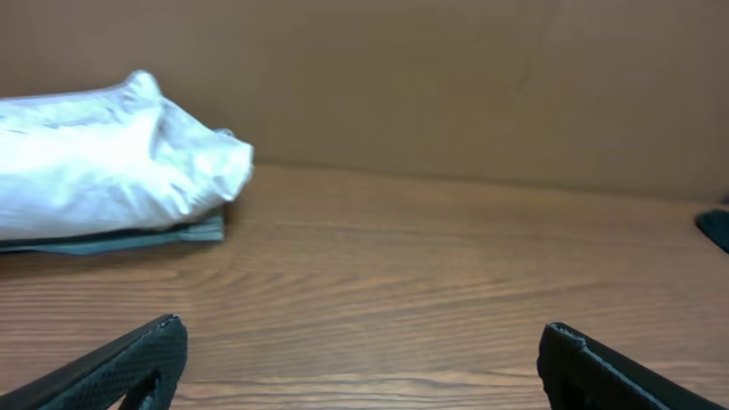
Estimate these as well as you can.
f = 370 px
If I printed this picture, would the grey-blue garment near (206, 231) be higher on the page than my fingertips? Yes.
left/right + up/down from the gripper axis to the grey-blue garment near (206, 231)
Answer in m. It's 0.177 m left and 0.133 m down.
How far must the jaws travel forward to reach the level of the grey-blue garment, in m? 0.284 m more.
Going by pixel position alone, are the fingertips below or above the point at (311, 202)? In the image, the fingertips are below the point at (311, 202).
